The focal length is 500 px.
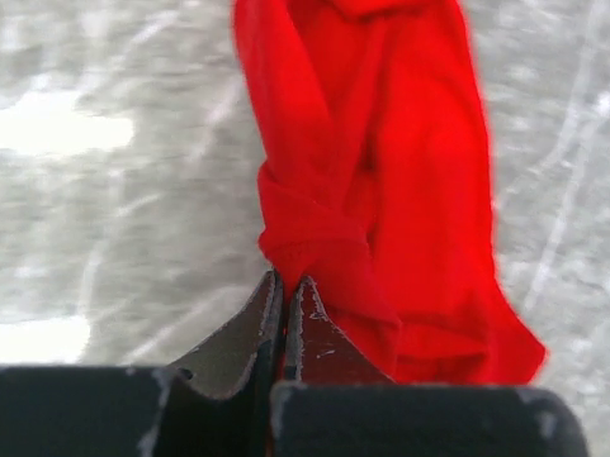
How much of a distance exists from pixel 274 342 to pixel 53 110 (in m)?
0.222

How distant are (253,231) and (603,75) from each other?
0.922 feet

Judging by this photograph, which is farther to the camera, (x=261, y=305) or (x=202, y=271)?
(x=202, y=271)

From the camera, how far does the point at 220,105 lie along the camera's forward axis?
0.282 m

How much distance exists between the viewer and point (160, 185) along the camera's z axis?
279 mm

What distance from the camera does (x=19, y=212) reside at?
261mm

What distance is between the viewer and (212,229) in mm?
290

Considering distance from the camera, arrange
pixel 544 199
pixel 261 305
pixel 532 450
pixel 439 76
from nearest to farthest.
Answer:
pixel 532 450
pixel 261 305
pixel 439 76
pixel 544 199

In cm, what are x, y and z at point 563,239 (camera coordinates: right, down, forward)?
(19.3, 0.8, 36.5)

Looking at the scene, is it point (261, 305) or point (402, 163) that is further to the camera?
point (402, 163)

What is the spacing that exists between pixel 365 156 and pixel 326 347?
0.212m

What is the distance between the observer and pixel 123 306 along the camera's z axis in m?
0.282

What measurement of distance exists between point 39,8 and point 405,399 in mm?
288

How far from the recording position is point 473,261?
311 millimetres

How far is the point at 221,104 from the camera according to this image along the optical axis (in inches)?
11.13

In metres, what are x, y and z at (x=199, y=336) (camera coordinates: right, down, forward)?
(-0.063, 0.064, 0.297)

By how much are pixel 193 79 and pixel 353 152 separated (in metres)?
0.098

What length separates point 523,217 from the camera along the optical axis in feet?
1.155

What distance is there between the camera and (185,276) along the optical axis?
0.289 m

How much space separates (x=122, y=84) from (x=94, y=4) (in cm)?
4.2

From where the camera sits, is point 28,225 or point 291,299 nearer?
point 291,299

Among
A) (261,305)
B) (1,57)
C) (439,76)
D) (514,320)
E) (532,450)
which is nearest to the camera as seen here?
(532,450)

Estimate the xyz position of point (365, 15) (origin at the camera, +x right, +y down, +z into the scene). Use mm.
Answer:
(35, -121, 280)
